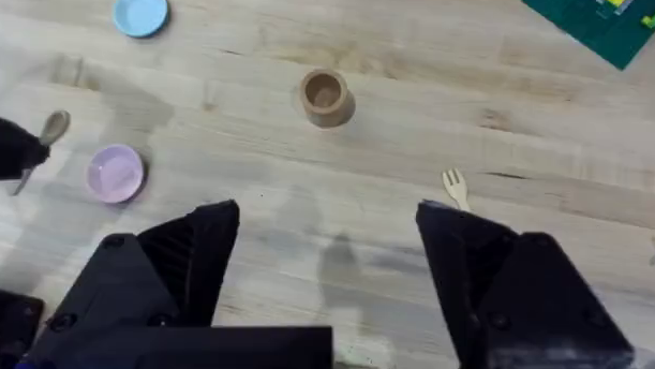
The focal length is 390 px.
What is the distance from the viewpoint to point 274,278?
1.643ft

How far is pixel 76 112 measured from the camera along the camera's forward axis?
0.549m

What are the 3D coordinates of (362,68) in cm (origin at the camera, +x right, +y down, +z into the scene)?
(4.8, -15.9, 53.4)

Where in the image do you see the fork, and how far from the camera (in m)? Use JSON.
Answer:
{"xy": [456, 188], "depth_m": 0.500}

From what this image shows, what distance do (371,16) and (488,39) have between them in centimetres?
16.1

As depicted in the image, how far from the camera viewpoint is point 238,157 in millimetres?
527

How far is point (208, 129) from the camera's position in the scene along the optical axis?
0.535 m

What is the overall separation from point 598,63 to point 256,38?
46.1 cm

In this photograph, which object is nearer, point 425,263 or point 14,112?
point 425,263

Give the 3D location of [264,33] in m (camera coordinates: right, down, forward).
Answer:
(-0.089, -0.212, 0.550)

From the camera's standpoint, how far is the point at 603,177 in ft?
1.626

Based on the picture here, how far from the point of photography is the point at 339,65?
536 millimetres

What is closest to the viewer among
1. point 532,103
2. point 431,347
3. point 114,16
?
point 431,347

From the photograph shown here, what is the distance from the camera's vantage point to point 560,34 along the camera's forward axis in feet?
1.725

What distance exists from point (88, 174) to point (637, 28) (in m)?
0.753

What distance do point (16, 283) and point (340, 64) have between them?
523 mm

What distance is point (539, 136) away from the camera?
0.508 metres

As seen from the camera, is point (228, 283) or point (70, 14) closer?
point (228, 283)
